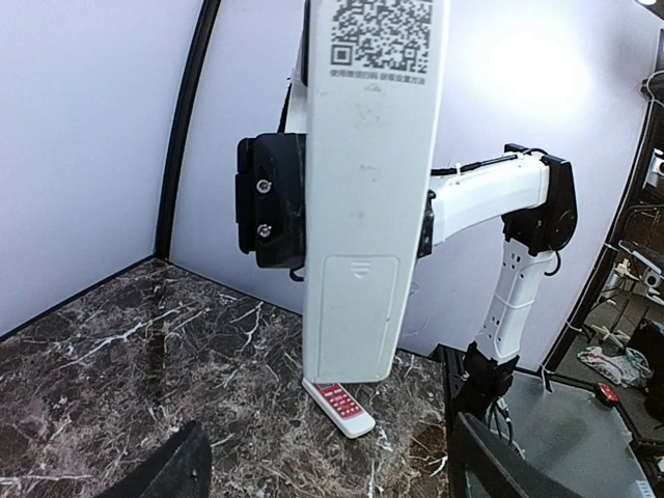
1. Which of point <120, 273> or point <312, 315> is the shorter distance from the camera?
point <312, 315>
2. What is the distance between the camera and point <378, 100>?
8.9 cm
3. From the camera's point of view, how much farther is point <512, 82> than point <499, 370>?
10.8 cm
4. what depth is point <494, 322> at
48.3 cm
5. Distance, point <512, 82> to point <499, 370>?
54.6 cm
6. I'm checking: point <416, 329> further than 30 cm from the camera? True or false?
true
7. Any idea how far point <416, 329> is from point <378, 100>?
76.0 cm
